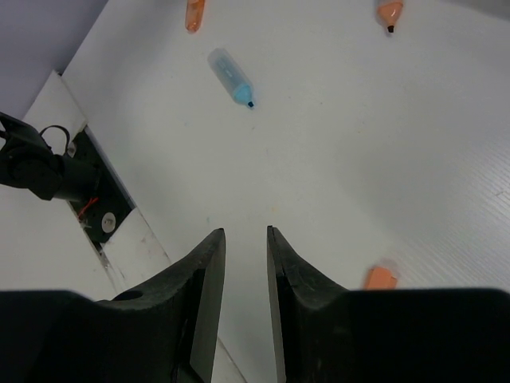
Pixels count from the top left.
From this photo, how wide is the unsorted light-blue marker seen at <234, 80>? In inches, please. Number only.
1.1
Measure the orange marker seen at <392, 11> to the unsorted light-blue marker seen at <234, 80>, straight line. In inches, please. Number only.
6.9
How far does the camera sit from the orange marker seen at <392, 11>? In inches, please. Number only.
11.5
